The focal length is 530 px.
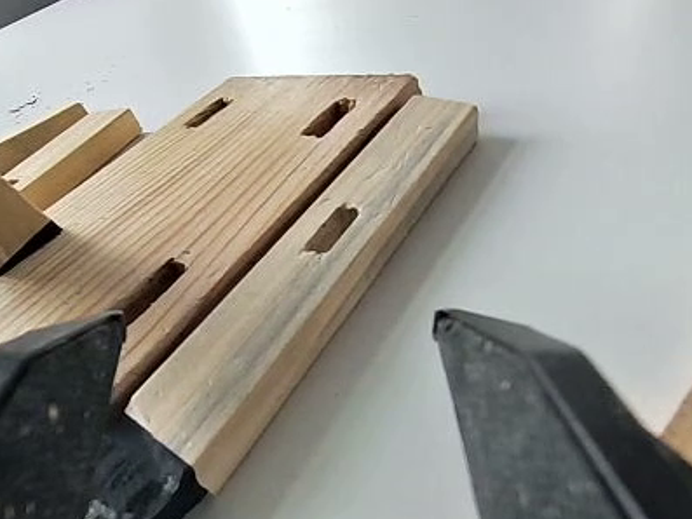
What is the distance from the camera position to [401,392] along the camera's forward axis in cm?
14.4

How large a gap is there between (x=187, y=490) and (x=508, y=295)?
106mm

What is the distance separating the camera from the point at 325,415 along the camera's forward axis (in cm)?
14.3

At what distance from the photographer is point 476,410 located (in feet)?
0.279

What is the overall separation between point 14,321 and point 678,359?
20.0cm

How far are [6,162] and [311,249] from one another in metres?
0.253

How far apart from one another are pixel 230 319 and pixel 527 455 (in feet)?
0.334

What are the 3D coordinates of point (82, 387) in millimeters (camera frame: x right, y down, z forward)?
(-41, 20, 79)

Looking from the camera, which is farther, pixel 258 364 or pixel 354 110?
pixel 354 110

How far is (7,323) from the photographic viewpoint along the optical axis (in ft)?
0.571

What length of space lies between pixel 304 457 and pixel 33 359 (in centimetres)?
8.4

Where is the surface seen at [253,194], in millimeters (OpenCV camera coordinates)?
(-35, -25, 200)

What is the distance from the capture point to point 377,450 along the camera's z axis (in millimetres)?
132

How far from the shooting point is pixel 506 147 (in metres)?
0.226

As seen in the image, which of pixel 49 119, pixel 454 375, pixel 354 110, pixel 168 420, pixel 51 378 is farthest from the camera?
pixel 49 119

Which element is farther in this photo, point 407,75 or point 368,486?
point 407,75

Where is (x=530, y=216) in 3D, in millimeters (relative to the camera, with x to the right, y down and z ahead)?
(63, -14, 190)

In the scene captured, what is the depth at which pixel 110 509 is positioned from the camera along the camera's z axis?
0.115 m

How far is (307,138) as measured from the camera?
0.223 meters

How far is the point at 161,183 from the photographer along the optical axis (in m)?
0.223

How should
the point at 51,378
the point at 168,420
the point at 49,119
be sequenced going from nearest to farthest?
the point at 51,378 < the point at 168,420 < the point at 49,119

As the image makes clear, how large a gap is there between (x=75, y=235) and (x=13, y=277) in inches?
1.11

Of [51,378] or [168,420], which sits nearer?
[51,378]
